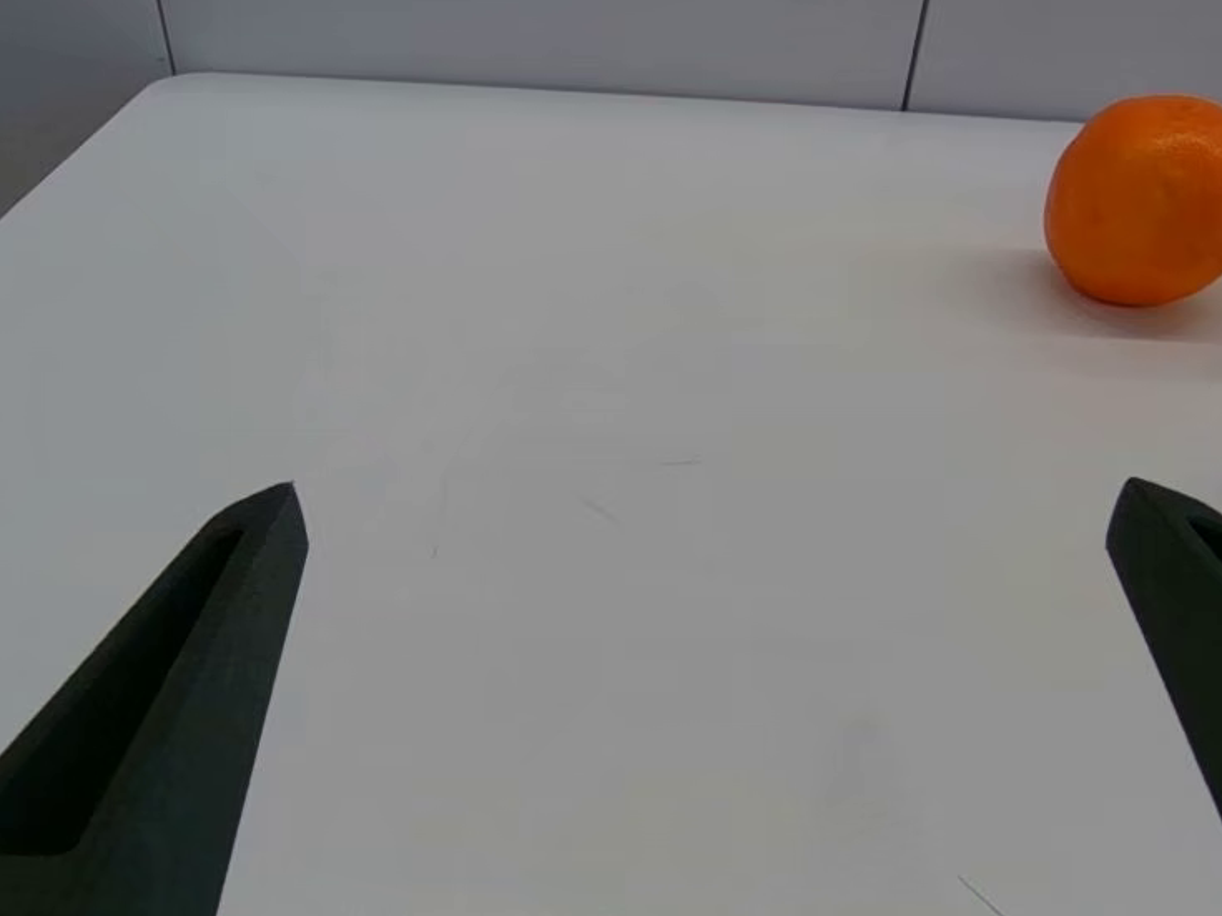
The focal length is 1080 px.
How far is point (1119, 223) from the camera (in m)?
0.394
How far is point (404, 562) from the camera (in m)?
0.293
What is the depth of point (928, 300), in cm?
42.4
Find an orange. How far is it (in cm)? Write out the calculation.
Position in the image: (1161, 173)
Edge pixels: (1154, 95), (1154, 305)
Size in pixels = 305 - 95 = 210 px
Real size: about 7.6 cm
Depth = focal length * real size / size in pixels = 1080 * 7.6 / 210 = 39.1 cm
